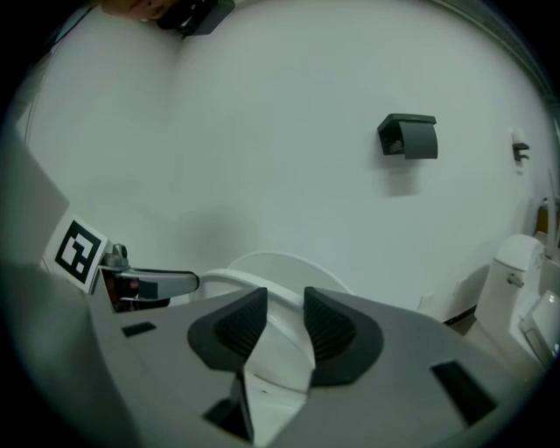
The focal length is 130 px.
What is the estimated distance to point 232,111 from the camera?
0.431m

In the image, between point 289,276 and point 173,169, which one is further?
point 173,169

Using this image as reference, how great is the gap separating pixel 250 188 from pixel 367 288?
60.8 cm

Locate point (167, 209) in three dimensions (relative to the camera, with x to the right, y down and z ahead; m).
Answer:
(-0.702, -0.080, 0.641)

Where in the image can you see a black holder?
(409, 136)

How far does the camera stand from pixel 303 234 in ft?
1.550

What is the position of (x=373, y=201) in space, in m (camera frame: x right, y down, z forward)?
(0.295, -0.070, 0.387)

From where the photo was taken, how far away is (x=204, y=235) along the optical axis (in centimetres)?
59.9

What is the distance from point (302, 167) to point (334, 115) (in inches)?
8.45

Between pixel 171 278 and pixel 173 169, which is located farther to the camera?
pixel 173 169

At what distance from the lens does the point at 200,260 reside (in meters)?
0.649

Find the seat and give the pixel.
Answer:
(235, 278)

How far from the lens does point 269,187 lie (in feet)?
1.526

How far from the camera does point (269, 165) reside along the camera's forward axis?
448 mm

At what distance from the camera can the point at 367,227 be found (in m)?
0.409

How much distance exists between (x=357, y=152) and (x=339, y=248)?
33.5 centimetres

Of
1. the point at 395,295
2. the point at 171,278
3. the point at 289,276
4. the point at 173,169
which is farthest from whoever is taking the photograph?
the point at 173,169

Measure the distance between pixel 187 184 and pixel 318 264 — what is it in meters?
0.714

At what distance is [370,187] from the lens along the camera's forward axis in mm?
381
